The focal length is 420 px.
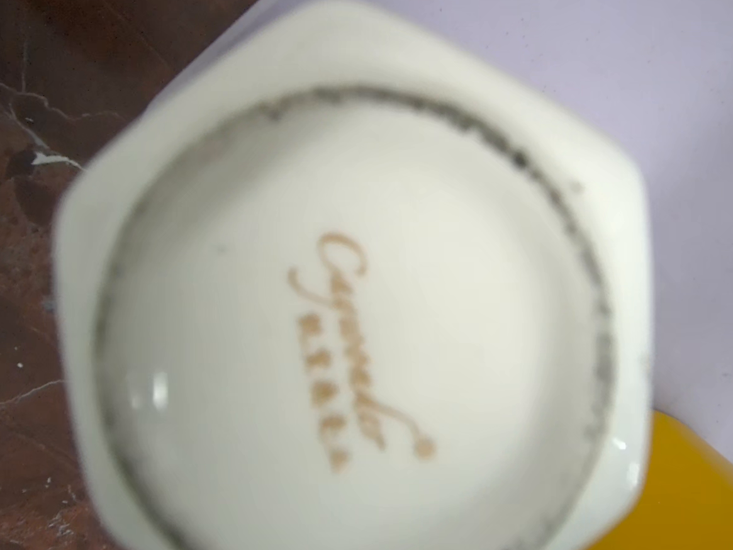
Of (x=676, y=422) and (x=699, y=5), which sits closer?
(x=699, y=5)

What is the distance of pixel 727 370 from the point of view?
0.478 ft

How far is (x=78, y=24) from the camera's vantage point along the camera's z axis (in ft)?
0.493

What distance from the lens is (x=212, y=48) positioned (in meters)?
0.139

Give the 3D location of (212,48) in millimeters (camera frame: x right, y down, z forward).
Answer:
(-50, -69, 139)

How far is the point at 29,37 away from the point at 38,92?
1.7 centimetres

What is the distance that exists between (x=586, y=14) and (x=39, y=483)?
0.867ft

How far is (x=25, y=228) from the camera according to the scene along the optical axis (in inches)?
6.55

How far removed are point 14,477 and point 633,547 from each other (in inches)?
8.93

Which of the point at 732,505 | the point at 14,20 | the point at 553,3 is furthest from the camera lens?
the point at 14,20

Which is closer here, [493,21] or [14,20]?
[493,21]

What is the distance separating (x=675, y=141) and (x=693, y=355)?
0.072m

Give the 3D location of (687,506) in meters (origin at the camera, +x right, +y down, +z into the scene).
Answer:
(0.085, 0.057, 0.109)

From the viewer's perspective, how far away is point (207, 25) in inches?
5.74

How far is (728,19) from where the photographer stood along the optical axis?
12.4 cm

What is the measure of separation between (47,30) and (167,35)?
0.138 feet

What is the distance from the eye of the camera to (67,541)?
0.191m

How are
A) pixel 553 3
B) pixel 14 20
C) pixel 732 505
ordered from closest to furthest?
pixel 732 505, pixel 553 3, pixel 14 20

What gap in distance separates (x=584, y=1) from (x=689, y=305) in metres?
0.103

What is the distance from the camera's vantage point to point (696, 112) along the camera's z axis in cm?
13.0

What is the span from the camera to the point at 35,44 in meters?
0.153

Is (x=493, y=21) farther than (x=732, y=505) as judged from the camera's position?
Yes

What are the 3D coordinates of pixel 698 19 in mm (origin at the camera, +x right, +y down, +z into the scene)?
(106, -76, 125)
